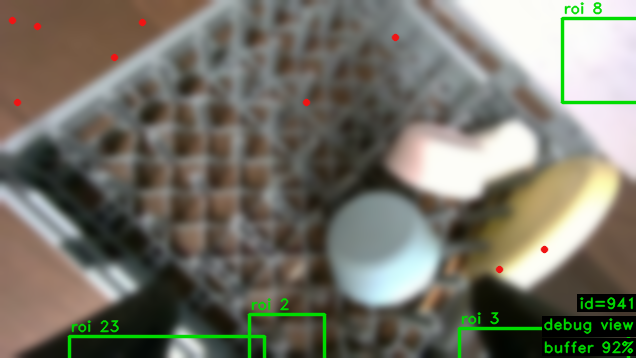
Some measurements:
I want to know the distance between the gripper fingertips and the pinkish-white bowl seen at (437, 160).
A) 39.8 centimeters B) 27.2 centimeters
B
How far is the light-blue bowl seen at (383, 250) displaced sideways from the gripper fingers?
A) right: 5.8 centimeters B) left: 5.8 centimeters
A
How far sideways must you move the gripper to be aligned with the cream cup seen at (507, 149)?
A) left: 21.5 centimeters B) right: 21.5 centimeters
B
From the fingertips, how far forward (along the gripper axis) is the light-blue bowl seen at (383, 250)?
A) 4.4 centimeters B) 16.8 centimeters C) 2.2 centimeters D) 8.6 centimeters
B
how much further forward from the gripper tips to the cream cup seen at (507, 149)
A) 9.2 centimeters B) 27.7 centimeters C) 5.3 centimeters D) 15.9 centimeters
B
